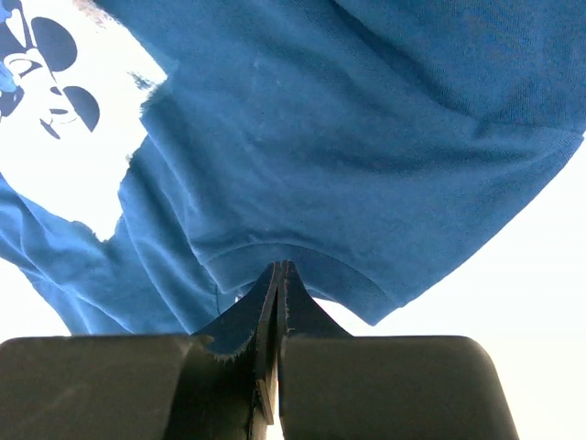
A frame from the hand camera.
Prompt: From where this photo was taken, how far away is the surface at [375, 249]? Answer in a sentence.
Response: Looking through the camera, the surface at [375, 249] is about 19.7 cm away.

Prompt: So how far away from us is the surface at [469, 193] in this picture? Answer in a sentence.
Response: From the lens, the surface at [469, 193] is about 16.2 cm away.

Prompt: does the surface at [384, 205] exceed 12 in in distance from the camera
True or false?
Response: false

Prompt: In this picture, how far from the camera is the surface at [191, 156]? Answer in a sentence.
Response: The range from the camera to the surface at [191, 156] is 19.7 cm.

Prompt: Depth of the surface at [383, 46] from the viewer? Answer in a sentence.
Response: The distance from the camera to the surface at [383, 46] is 14.1 cm.

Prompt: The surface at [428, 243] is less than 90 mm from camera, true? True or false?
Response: false

